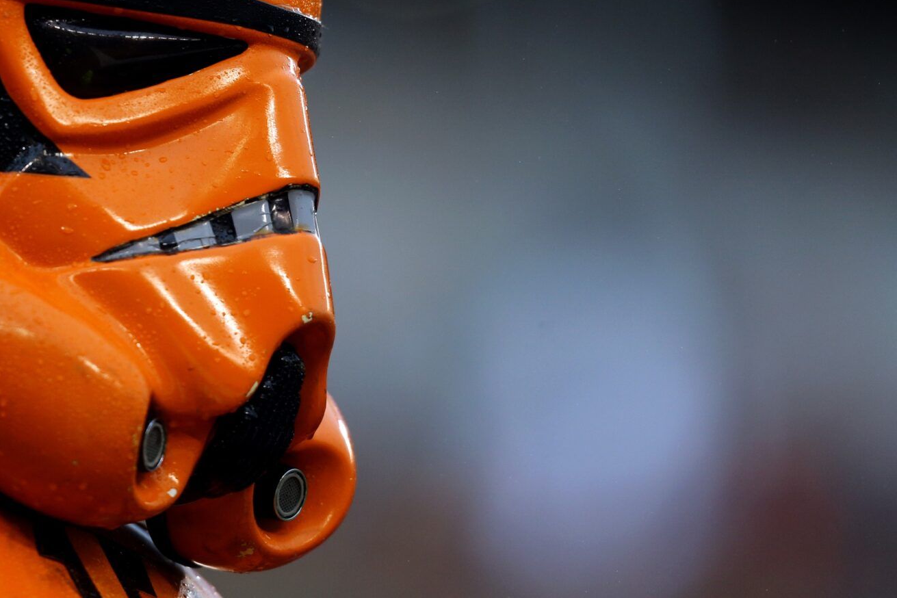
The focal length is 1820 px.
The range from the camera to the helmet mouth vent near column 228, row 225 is 66 centimetres.
